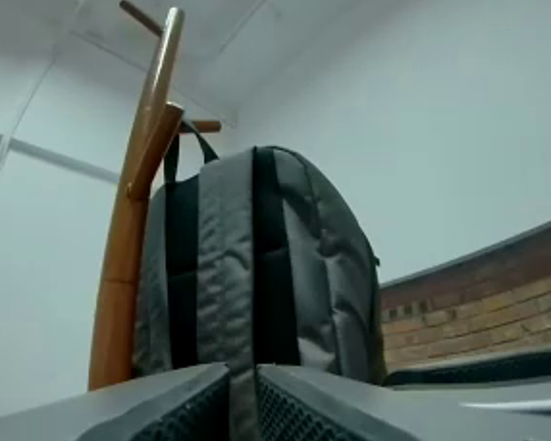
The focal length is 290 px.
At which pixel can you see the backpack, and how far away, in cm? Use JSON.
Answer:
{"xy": [255, 266], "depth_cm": 22.3}

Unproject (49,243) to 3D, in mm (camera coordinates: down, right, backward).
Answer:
(110, -1066, -1139)

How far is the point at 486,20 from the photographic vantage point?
1.03m

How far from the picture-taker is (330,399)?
3.07 inches

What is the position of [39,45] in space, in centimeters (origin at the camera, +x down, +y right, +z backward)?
(-113.2, -146.8, -133.3)

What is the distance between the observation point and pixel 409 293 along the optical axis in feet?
3.92

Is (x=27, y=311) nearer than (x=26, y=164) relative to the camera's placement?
Yes

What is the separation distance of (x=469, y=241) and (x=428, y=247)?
15.3 cm

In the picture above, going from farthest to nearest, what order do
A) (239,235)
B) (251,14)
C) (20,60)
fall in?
(251,14) > (20,60) > (239,235)

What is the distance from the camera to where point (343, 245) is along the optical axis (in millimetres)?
228

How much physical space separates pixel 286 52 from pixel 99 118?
137.7 cm

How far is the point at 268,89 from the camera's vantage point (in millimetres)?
2235

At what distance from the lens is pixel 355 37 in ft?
5.39

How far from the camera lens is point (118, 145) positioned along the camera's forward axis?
1.56 metres

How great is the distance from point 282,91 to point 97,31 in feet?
4.79

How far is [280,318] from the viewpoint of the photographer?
0.21 metres

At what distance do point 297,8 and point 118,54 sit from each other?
4.241ft

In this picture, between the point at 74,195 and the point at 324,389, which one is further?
the point at 74,195
